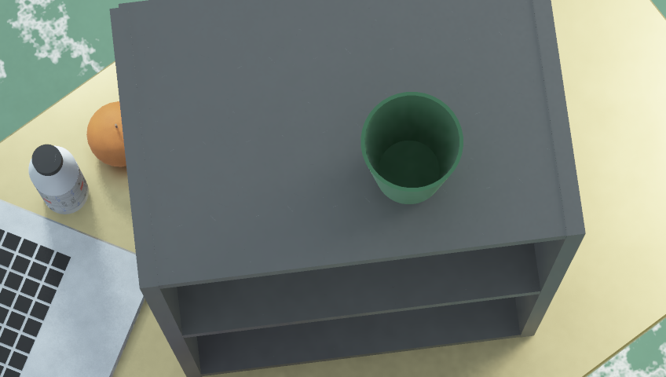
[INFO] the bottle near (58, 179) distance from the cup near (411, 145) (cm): 56
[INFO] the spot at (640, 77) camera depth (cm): 253
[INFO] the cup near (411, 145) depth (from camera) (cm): 193
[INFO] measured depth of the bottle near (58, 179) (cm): 238
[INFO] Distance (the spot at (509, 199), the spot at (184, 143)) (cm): 27
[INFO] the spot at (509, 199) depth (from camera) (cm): 193
